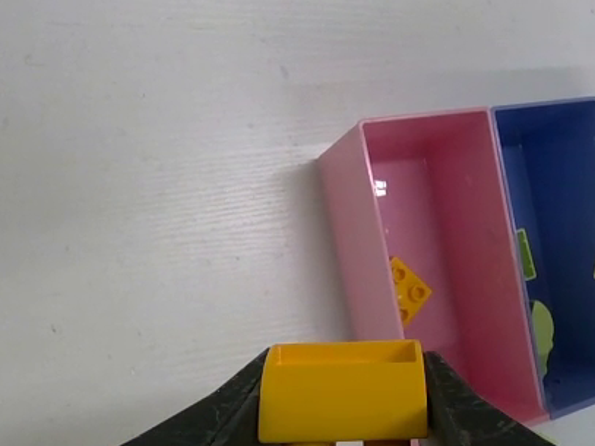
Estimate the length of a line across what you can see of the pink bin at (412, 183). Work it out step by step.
Real span ≈ 9.8 cm
Edge pixels: (345, 292), (516, 257)
Span in pixels = √((516 - 345)² + (292 - 257)²) = 175 px
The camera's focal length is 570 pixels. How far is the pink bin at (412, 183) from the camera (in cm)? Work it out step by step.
Distance = focal length · real span / span in pixels = 570 · 9.8 / 175 = 31.9 cm
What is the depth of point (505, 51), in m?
0.383
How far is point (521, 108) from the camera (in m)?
0.300
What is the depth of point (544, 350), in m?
0.352
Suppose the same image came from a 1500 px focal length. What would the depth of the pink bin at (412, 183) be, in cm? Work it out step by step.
Distance = focal length · real span / span in pixels = 1500 · 9.8 / 175 = 84.0 cm
